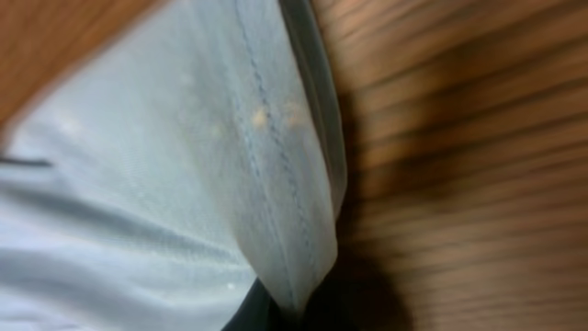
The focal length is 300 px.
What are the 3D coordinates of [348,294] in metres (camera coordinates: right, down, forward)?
(0.023, 0.053, 0.121)

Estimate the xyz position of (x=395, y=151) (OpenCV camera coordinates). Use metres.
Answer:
(0.034, -0.004, 0.097)

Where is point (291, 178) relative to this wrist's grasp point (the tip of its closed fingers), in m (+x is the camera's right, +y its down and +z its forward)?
(0.000, -0.030, 0.009)

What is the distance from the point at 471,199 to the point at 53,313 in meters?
0.235

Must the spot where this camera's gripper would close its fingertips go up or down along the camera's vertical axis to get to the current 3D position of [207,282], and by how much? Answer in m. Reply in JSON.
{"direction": "down", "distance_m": 0.019}

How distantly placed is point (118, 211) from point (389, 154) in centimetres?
12.3

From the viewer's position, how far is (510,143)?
8.7 centimetres

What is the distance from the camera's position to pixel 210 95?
106mm

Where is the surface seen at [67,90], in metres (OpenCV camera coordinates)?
(-0.095, -0.031, 0.125)

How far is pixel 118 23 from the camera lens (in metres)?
0.109

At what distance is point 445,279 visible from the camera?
107 millimetres

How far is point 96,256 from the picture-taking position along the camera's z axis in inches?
6.06

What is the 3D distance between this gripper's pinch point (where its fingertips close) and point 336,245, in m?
0.021

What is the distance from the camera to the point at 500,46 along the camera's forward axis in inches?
3.17

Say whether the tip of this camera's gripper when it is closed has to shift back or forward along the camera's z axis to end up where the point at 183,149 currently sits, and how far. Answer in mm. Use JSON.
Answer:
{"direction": "forward", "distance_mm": 22}

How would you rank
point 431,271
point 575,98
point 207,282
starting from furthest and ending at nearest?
point 207,282 > point 431,271 > point 575,98

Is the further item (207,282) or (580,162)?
(207,282)

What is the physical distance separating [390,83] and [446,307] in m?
0.085

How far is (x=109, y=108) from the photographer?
0.121 m

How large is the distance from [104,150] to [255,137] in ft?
0.244

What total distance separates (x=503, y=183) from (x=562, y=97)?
1.09 inches

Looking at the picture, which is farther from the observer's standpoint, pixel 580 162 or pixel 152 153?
pixel 152 153

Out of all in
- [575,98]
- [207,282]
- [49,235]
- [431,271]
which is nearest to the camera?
[575,98]

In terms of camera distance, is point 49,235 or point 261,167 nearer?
point 261,167

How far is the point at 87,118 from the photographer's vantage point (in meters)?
0.127

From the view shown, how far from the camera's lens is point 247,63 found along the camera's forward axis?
0.098 m
